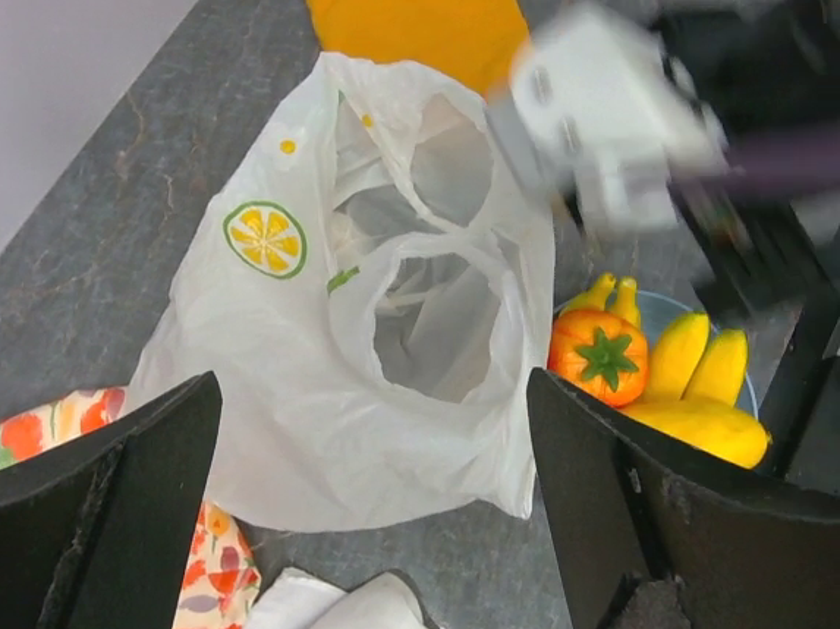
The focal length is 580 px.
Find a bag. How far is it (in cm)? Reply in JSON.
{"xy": [405, 414], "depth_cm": 31.5}
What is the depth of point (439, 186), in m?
0.536
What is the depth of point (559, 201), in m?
0.186
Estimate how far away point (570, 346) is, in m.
0.417
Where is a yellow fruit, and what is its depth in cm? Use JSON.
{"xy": [717, 377], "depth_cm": 42.9}
